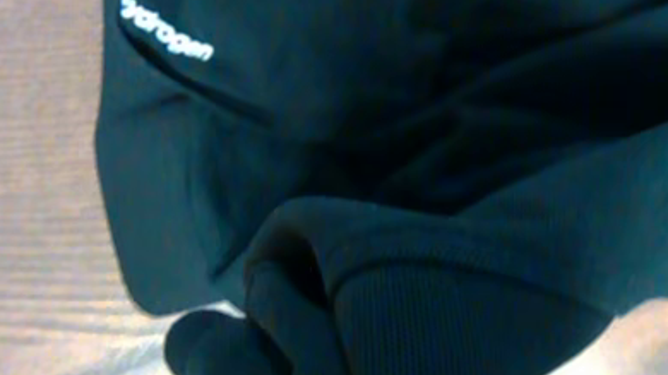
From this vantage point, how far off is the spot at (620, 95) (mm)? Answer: The depth is 245 millimetres.
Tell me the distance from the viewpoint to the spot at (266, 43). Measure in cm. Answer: Depth: 25.9 centimetres.
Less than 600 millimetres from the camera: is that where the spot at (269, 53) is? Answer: yep
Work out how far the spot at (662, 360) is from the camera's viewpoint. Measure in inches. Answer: It's 10.1 inches away.
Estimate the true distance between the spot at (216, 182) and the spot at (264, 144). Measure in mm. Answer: Approximately 29 millimetres.
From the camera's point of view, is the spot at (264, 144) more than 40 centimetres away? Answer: nope
